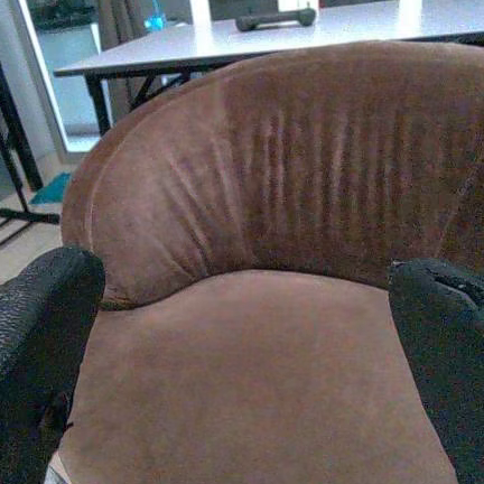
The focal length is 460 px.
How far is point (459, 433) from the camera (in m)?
0.075
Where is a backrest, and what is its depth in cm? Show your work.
Location: (336, 160)
Edge pixels: (313, 272), (327, 47)
Size in pixels = sqrt((327 - 313)^2 + (272 - 47)^2) = 225 px
True size: about 39.2 cm
Distance from the camera = focal length * true size / size in pixels = 460 * 39.2 / 225 = 80.1 cm
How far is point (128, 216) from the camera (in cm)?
76.3
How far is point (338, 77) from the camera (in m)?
0.745
